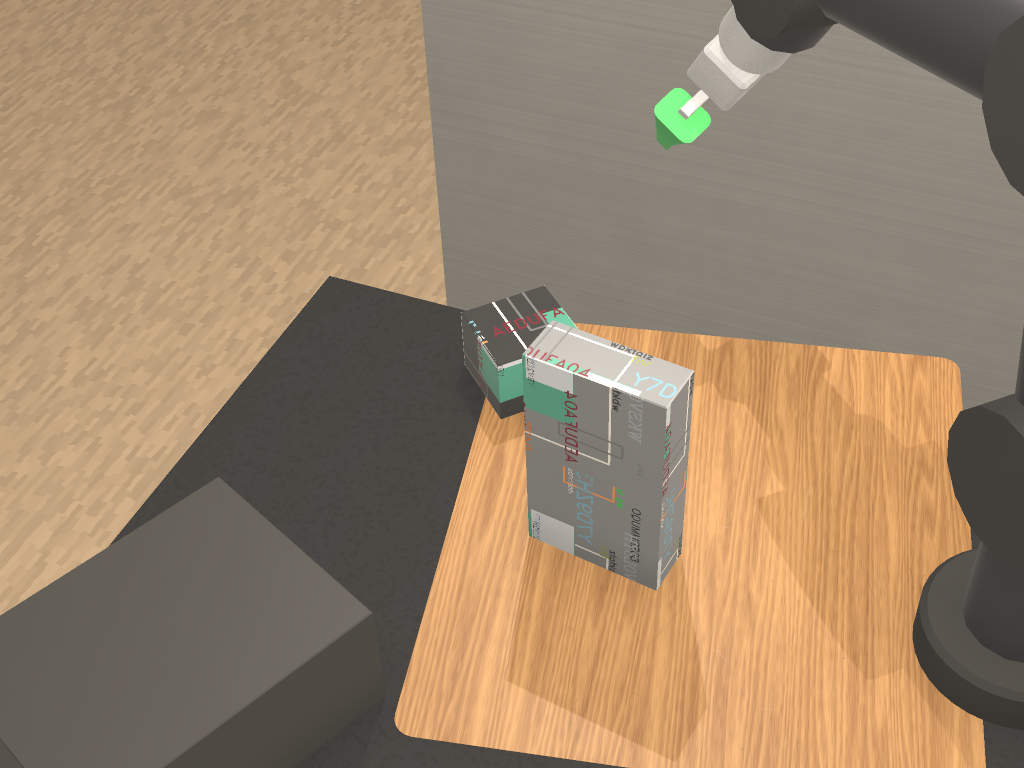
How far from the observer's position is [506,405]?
1037 millimetres

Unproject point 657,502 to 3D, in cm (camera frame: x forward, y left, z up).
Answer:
(86.6, -8.9, -7.2)

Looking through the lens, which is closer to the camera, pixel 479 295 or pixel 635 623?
pixel 635 623

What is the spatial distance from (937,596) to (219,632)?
0.432 meters

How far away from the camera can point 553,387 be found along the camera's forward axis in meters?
0.851

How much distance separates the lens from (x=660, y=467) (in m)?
0.844

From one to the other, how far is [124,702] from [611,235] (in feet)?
2.285

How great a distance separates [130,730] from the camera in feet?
2.502

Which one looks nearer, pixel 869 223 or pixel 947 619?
pixel 947 619

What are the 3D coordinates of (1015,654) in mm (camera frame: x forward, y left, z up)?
(829, -294, -158)

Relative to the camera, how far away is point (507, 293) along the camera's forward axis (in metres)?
1.422

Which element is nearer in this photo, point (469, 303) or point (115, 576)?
point (115, 576)

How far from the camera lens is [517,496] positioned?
3.243 feet

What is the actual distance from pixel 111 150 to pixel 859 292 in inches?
81.35

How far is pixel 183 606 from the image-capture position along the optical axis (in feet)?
2.700

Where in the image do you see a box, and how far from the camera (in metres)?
[606, 451], 0.862 metres

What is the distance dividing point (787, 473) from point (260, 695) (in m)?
0.411

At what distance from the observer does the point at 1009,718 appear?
83.0cm
